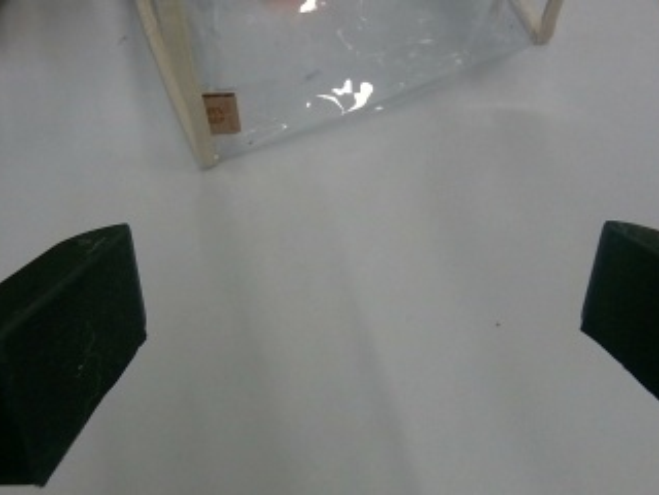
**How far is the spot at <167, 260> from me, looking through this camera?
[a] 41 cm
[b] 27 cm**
b

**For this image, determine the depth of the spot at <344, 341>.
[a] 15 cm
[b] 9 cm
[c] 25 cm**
c

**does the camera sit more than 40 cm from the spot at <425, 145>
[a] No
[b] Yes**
a

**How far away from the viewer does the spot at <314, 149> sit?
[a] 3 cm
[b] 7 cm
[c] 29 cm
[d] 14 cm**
c

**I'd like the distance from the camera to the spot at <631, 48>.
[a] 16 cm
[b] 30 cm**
b

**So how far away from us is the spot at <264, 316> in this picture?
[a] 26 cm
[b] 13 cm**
a

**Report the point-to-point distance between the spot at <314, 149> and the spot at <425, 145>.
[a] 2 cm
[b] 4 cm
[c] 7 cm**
c

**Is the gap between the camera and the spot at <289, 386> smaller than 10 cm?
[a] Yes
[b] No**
b

